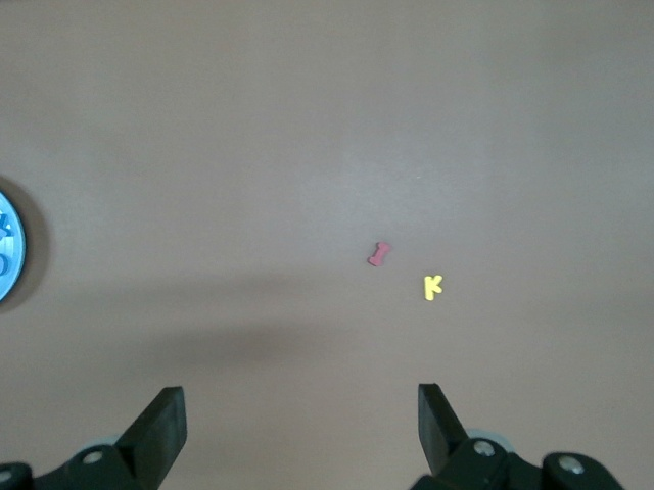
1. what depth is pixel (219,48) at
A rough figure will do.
20 inches
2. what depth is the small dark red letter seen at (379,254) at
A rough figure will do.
21 inches
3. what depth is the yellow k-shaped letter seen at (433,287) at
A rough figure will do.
21 inches
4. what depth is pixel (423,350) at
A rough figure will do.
21 inches
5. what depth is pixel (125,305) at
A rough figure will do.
21 inches
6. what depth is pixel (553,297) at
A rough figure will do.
21 inches
